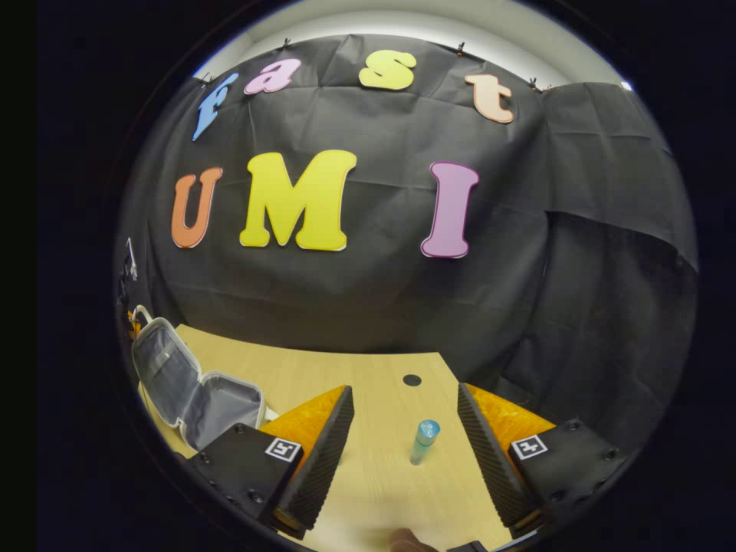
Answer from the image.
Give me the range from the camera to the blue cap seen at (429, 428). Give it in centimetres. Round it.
approx. 30 centimetres

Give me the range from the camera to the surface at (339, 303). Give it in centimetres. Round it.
approx. 69 centimetres

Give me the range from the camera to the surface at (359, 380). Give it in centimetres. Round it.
approx. 61 centimetres

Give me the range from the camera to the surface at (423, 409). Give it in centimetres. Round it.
approx. 50 centimetres

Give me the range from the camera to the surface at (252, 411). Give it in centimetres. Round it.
approx. 43 centimetres

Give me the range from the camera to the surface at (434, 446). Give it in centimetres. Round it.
approx. 37 centimetres

